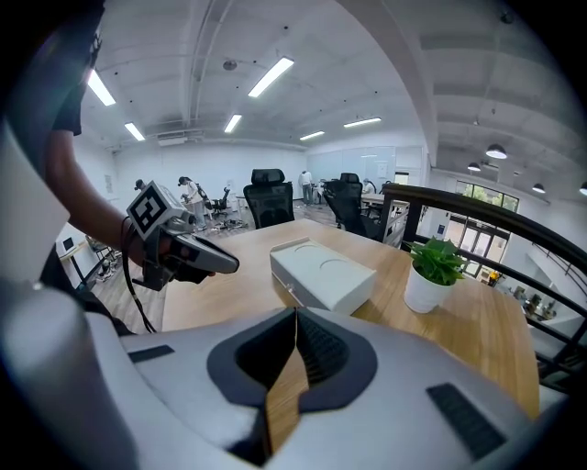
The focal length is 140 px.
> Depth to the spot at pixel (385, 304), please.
approx. 285 millimeters
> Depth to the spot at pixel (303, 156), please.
approx. 6010 millimeters
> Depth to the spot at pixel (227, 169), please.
approx. 4583 millimeters
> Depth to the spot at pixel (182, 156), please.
approx. 3632 millimeters
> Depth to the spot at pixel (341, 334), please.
approx. 59 millimeters
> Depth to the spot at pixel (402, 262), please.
approx. 432 millimeters
